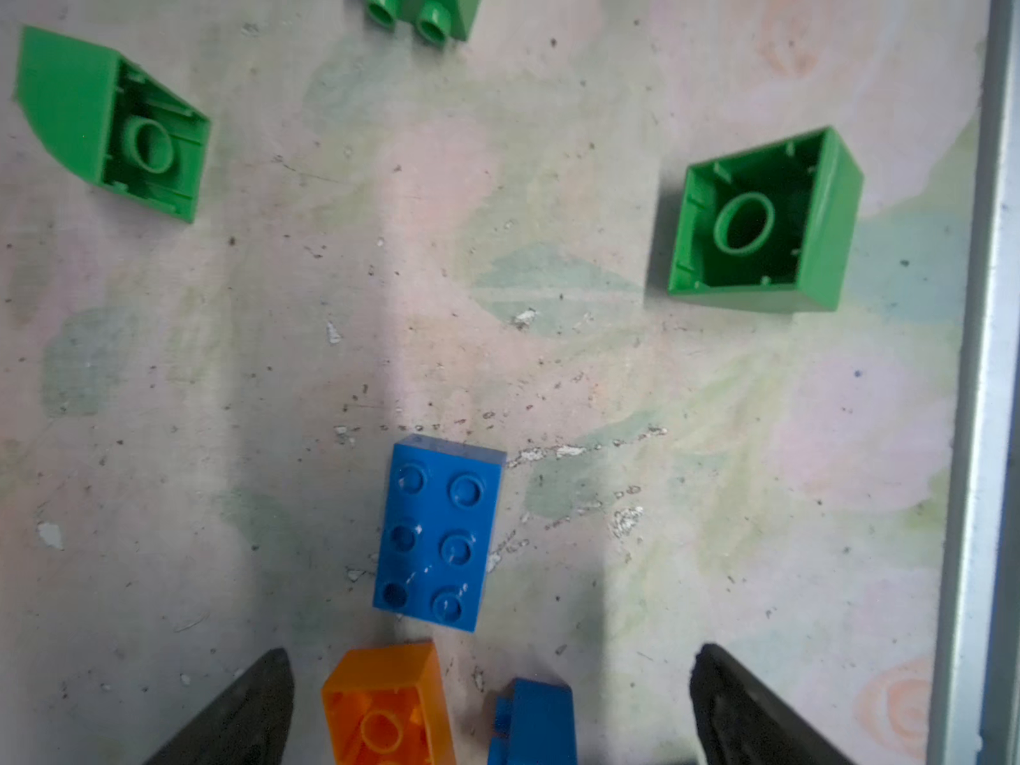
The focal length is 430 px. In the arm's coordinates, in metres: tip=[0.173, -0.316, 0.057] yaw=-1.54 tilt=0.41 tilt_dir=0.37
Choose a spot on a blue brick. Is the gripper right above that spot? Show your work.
Blue brick: at (444, 482)
Going straight down, the gripper lands at: (508, 568)
Offset right in the image: about -0.016 m
Offset up in the image: about 0.031 m
Image right, in the arm's axes = (cos(yaw), sin(yaw)) = (cos(-1.54), sin(-1.54)) = (0.031, -1.000)
Image up, in the arm's axes = (-sin(yaw), cos(yaw)) = (1.000, 0.031)
Move = offset right * image right + offset up * image up = -0.016 * (0.031, -1.000) + 0.031 * (1.000, 0.031) = (0.031, 0.017) m
Target = tip + move = (0.173, -0.316) + (0.031, 0.017) = (0.204, -0.299) m
Distance to move = sqrt(0.031^2 + 0.017^2) = 0.035 m
Lined up (within 0.02 m)? 0.035 >= 0.02, so no
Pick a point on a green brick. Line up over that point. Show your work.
Green brick: at (771, 200)
Going straight down, the gripper lands at: (508, 568)
Offset right in the image: about 0.067 m
Offset up in the image: about 0.098 m
Image right, in the arm's axes = (cos(yaw), sin(yaw)) = (cos(-1.54), sin(-1.54)) = (0.031, -1.000)
Image up, in the arm's axes = (-sin(yaw), cos(yaw)) = (1.000, 0.031)
Move = offset right * image right + offset up * image up = 0.067 * (0.031, -1.000) + 0.098 * (1.000, 0.031) = (0.100, -0.064) m
Target = tip + move = (0.173, -0.316) + (0.100, -0.064) = (0.273, -0.380) m
Distance to move = sqrt(0.100^2 + (-0.064)^2) = 0.119 m
Already lined up (within 0.02 m)? 0.119 >= 0.02, so no
